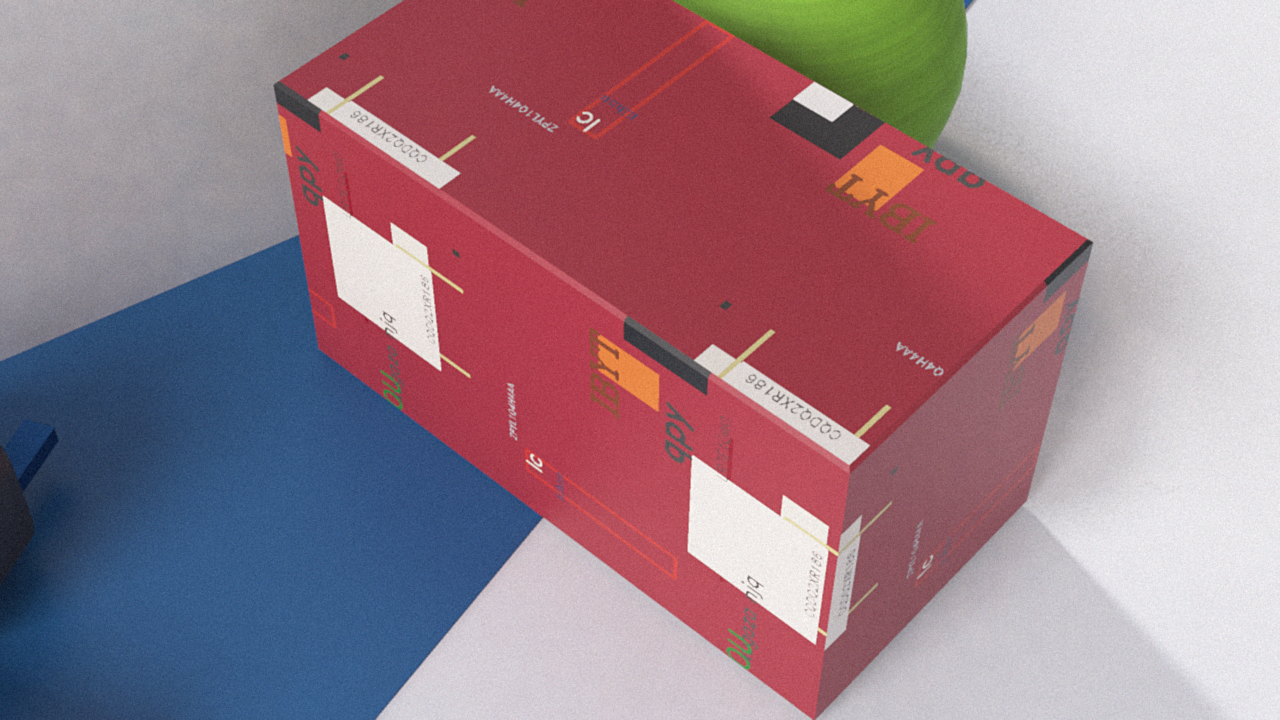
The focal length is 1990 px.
the box seen at x=684, y=309 depth from viewpoint: 12.4 in.
the spot at pixel x=881, y=431 / the spot at pixel x=511, y=296 distance: 2.8 in.
the spot at pixel x=817, y=437 z distance from camera: 11.8 in.
depth reading for the spot at pixel x=422, y=688: 14.0 in.
the spot at pixel x=139, y=59 depth value: 14.7 in.
the spot at pixel x=303, y=305 distance to camera: 16.3 in.
